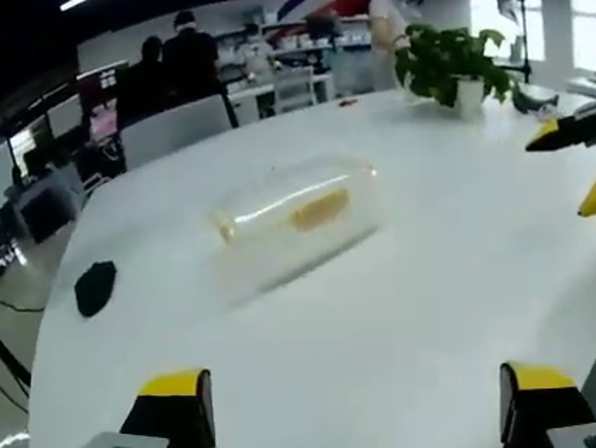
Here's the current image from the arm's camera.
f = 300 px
The spot at pixel (118, 251) or the spot at pixel (436, 362): which one is nearer the camera? Format: JSON
Answer: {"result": "spot at pixel (436, 362)"}
Am I right that the spot at pixel (198, 107) is closer to the camera than the spot at pixel (350, 88), or not? Format: JSON
Answer: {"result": true}
depth from camera for the spot at pixel (453, 257)
Answer in millimetres. No need to be exact. Format: JSON
Answer: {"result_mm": 273}
Compute the depth of the spot at pixel (358, 416) in camera coordinates. Answer in millimetres. No need to be exact. Format: JSON
Answer: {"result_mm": 168}
Compute the depth of the spot at pixel (293, 194) in camera coordinates. Answer in millimetres. No need to be exact. Format: JSON
Answer: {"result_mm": 281}
